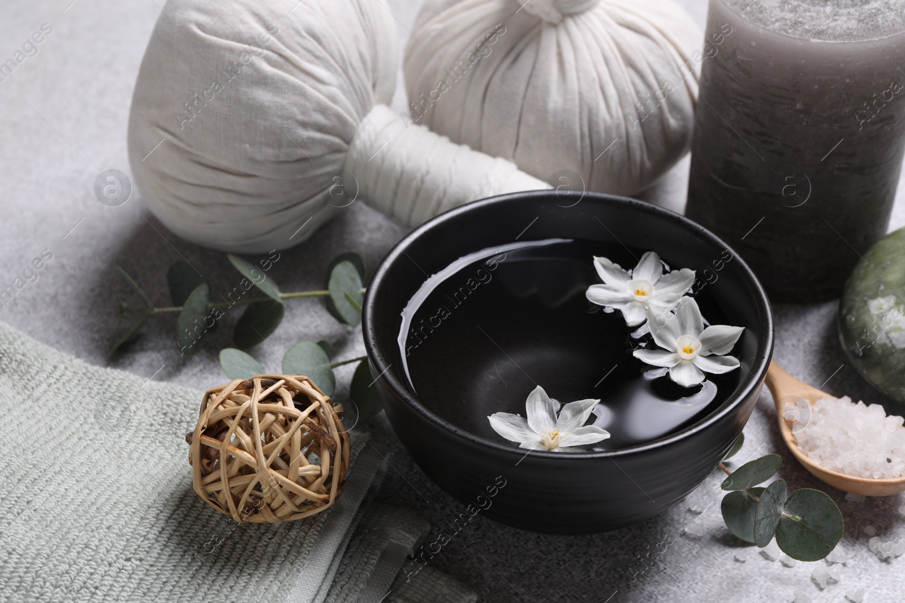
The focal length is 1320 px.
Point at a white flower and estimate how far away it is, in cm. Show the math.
Position in the image: (550, 424)
Edges: (491, 422), (609, 432)
Apparent size = √((609 - 491)² + (432 - 422)²) = 118 px
Physical size ≈ 3.6 cm
Distance from the camera = focal length × physical size / apparent size = 1320 × 3.6 / 118 = 40.3 cm
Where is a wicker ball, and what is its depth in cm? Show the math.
Position in the image: (269, 449)
Edges: (191, 449), (348, 450)
Apparent size = √((348 - 191)² + (450 - 449)²) = 157 px
Physical size ≈ 4.8 cm
Distance from the camera = focal length × physical size / apparent size = 1320 × 4.8 / 157 = 40.4 cm
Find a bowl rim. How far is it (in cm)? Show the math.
Position in the image: (509, 449)
Edges: (365, 316), (770, 337)
Apparent size = √((770 - 365)² + (337 - 316)²) = 406 px
Physical size ≈ 12.3 cm
Distance from the camera = focal length × physical size / apparent size = 1320 × 12.3 / 406 = 40.0 cm
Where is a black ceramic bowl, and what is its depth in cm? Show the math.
Position in the image: (565, 473)
Edges: (363, 328), (754, 404)
Apparent size = √((754 - 363)² + (404 - 328)²) = 398 px
Physical size ≈ 11.8 cm
Distance from the camera = focal length × physical size / apparent size = 1320 × 11.8 / 398 = 39.1 cm
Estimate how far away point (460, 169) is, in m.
0.509
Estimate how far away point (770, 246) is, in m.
0.507
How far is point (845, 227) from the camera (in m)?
0.497
